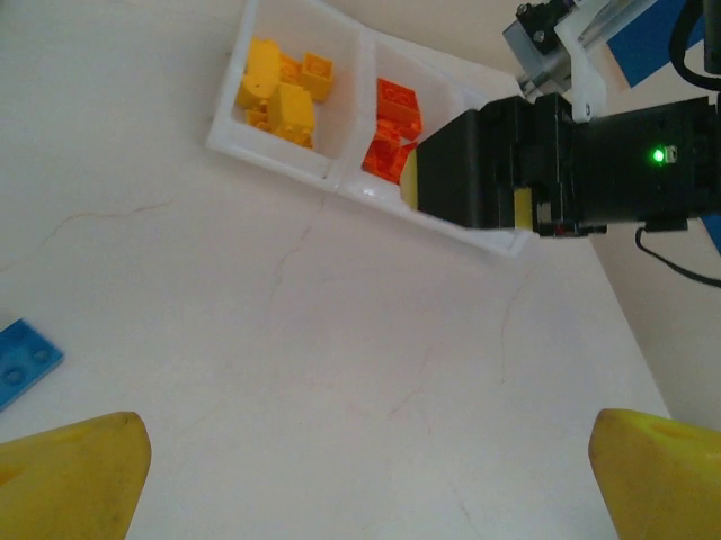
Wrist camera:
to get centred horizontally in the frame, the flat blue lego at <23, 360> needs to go right.
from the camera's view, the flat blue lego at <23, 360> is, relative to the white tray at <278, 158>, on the left.
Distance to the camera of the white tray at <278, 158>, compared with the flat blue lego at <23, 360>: farther.
